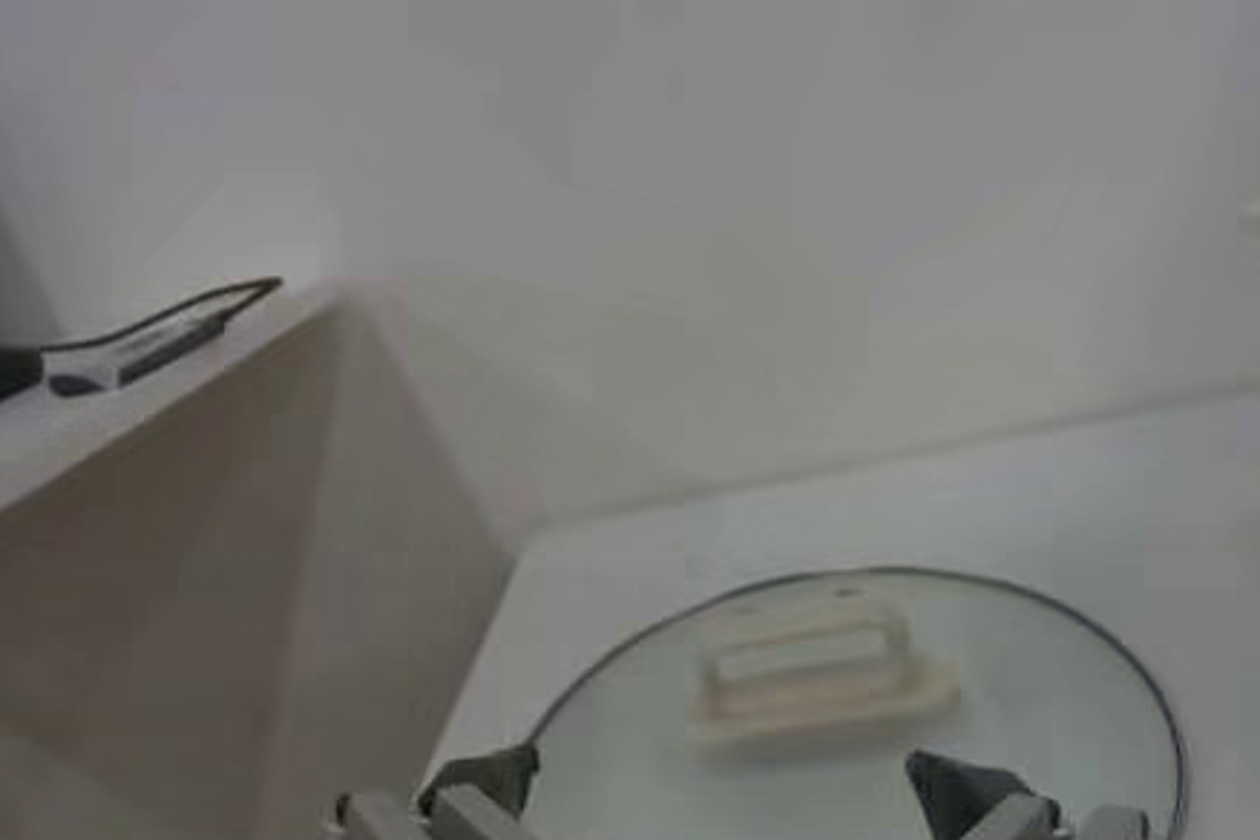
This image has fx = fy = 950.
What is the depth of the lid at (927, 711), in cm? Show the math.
Physical size ≈ 27.3 cm
Edges: (553, 711), (1169, 711)
Apparent size = 1169 − 553 = 616 px
Depth = focal length × physical size / apparent size = 950 × 27.3 / 616 = 42.1 cm
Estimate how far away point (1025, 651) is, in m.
0.426
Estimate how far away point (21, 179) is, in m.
0.579
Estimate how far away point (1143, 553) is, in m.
0.474
